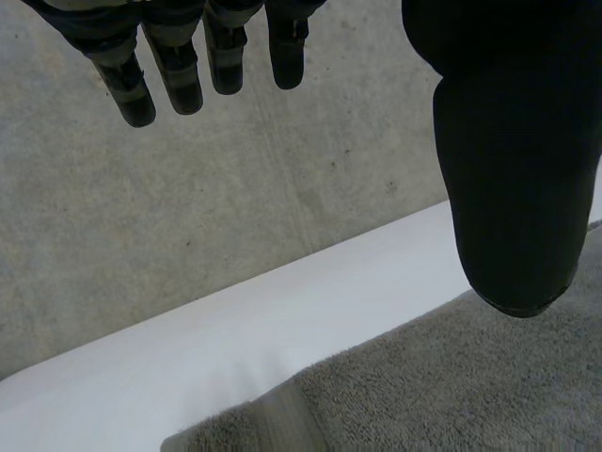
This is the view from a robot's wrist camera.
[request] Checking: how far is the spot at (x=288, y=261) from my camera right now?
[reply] 712 millimeters
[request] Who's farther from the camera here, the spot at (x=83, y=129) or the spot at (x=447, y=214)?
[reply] the spot at (x=447, y=214)
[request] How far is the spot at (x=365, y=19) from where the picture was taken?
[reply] 723 millimeters
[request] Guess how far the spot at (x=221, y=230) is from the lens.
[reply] 670 millimeters
